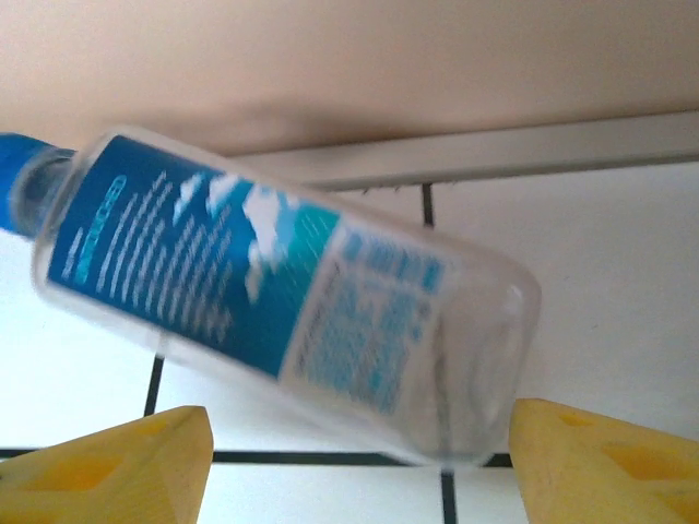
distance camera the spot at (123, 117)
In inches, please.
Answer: 7.5 in
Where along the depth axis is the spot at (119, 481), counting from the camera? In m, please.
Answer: 0.062 m
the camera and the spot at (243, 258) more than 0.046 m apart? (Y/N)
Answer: Y
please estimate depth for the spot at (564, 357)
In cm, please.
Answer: 13.4 cm
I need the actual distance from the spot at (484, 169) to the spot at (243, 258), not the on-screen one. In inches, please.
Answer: 4.4 in
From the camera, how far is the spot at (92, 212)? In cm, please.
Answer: 10.0 cm
